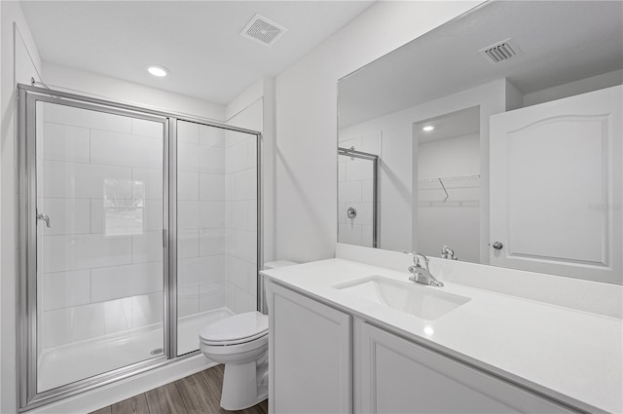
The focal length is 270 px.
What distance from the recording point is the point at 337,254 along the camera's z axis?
5.68 ft

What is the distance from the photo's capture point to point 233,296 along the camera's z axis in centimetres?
248

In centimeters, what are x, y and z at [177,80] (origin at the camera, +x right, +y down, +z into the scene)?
(-119, -112, 238)

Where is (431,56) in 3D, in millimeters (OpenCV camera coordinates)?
(571, -717, 1276)

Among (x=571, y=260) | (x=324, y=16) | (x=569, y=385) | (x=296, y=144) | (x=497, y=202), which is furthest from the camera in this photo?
(x=296, y=144)

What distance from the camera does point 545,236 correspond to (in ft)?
3.10

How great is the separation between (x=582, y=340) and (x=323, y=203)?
1.35 m

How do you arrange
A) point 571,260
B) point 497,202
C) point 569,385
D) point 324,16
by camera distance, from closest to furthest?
point 569,385
point 571,260
point 497,202
point 324,16

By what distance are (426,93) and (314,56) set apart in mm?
952

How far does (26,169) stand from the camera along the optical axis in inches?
59.1

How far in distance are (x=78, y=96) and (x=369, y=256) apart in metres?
2.02

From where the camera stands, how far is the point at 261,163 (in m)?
2.33

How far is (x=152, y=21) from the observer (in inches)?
64.9

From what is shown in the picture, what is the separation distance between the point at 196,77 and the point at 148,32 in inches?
23.7

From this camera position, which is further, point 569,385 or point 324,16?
point 324,16

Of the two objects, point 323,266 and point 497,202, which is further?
point 323,266

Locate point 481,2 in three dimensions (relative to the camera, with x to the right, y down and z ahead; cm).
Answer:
(69, -83, 110)

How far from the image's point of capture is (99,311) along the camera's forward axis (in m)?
2.13

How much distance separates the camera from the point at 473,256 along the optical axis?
1131 millimetres

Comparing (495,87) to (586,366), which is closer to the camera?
(586,366)

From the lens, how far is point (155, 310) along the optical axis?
2.15m

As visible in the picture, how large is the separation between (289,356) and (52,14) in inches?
90.8

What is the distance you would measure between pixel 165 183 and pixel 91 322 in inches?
48.0
